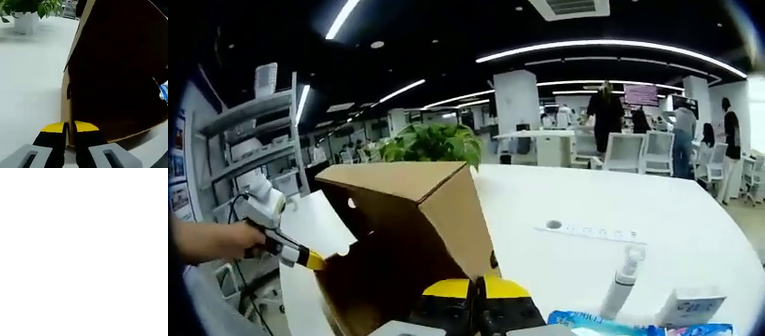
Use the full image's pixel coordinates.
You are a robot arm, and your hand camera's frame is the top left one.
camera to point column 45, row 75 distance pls 25.6 cm
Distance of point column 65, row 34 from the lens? 49.2 cm
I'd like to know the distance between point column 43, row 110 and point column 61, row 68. 15.0 cm
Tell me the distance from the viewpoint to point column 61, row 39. 43.8 cm
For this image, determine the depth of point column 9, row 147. 11.2 cm
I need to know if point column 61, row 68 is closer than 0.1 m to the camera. nope
